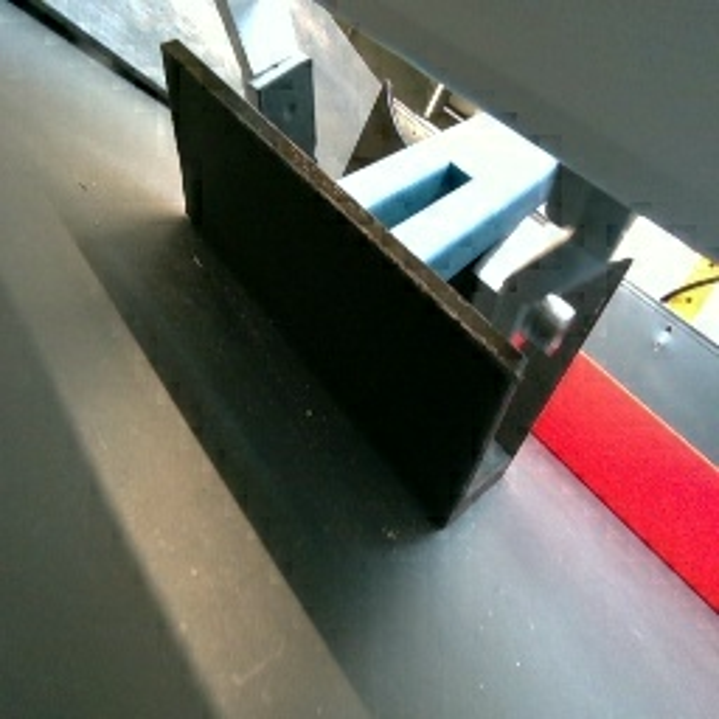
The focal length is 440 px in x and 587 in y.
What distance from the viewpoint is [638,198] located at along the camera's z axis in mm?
63

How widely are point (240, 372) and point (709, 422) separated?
569 mm

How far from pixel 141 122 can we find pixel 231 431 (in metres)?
0.197

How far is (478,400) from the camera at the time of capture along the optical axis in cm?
8.4

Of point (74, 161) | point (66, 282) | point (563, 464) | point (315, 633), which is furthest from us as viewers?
point (563, 464)

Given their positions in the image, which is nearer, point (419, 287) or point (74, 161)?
point (419, 287)

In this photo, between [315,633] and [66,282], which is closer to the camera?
[315,633]

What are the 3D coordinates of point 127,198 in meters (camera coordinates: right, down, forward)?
(-0.069, -0.038, 0.135)

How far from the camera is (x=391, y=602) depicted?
75 millimetres

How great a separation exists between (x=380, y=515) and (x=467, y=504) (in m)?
0.039

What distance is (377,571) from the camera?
7.9cm

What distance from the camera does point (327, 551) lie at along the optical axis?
74 millimetres

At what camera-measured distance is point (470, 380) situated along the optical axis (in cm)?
8.3

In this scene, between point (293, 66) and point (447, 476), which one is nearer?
point (447, 476)

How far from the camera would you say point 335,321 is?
10.8 centimetres

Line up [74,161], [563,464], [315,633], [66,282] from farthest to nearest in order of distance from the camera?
[563,464], [74,161], [66,282], [315,633]

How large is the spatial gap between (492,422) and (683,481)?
0.241 m

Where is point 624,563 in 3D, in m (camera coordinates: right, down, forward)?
(0.124, 0.069, 0.196)

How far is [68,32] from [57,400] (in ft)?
0.889

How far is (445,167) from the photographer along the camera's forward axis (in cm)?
16.5

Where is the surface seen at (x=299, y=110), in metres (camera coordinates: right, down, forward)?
(-0.017, -0.062, 0.145)

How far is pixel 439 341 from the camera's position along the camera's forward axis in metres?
0.085

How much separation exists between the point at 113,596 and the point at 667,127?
0.081m
